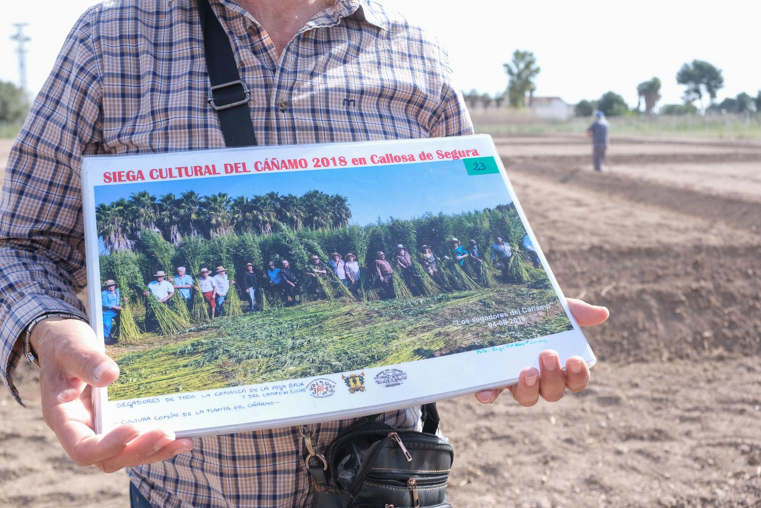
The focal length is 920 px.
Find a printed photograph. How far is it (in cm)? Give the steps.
Position in the image: (312, 275)
Endpoints: (102, 290), (536, 259)
Size in the image = sqrt((536 - 102)^2 + (290 - 259)^2) = 435 px
Actual size: about 38.5 cm
Distance from the camera = focal length * actual size / size in the image = 920 * 38.5 / 435 = 81.4 cm
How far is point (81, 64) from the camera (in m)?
0.86
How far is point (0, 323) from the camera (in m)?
0.83
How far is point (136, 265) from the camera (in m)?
0.78
